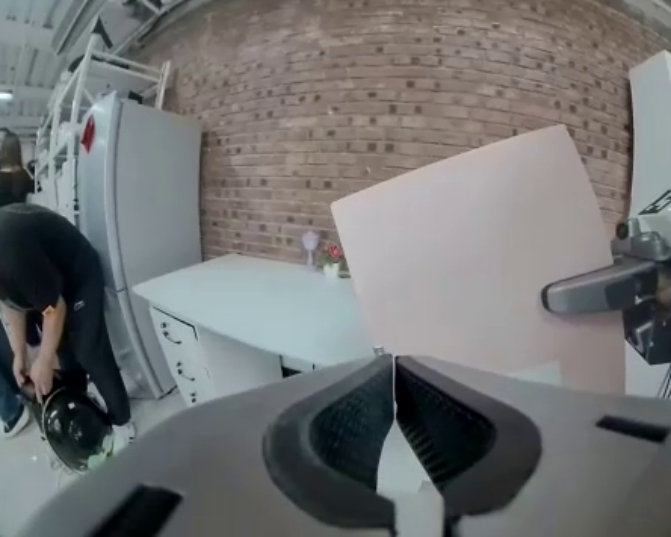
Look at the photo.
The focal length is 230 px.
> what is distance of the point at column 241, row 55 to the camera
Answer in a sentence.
Looking through the camera, the point at column 241, row 55 is about 98.6 centimeters away.
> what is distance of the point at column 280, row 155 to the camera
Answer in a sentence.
Looking through the camera, the point at column 280, row 155 is about 106.2 centimeters away.
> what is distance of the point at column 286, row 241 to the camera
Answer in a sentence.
Looking through the camera, the point at column 286, row 241 is about 118.0 centimeters away.
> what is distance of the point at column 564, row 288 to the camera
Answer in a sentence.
Looking through the camera, the point at column 564, row 288 is about 12.1 centimeters away.
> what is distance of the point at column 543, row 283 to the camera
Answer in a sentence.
Looking through the camera, the point at column 543, row 283 is about 13.7 centimeters away.
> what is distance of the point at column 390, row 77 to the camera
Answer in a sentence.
Looking through the camera, the point at column 390, row 77 is about 77.4 centimeters away.
